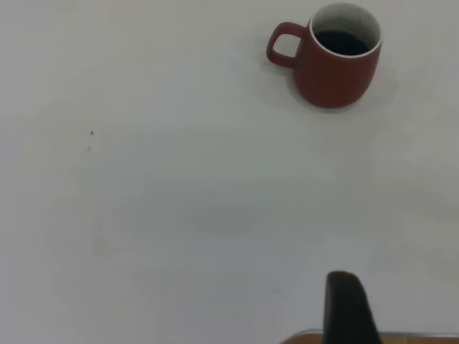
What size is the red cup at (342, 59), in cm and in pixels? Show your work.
Physical span ≈ 10.3 cm
Opposite edges: (308, 23), (367, 87)
Span in pixels = √((367 − 308)² + (87 − 23)²) = 87 px
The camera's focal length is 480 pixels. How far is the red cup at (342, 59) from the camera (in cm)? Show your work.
Depth = focal length × physical span / span in pixels = 480 × 10.3 / 87 = 56.8 cm
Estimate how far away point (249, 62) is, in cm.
61.5
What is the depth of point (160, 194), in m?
0.528
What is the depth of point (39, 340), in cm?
45.7
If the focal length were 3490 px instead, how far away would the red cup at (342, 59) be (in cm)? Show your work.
Depth = focal length × physical span / span in pixels = 3490 × 10.3 / 87 = 413.2 cm
